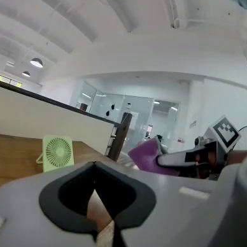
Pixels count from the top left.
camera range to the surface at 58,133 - 0.59 m
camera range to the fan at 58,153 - 0.30 m
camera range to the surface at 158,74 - 1.85 m
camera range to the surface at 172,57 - 1.65 m
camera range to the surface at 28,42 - 1.86 m
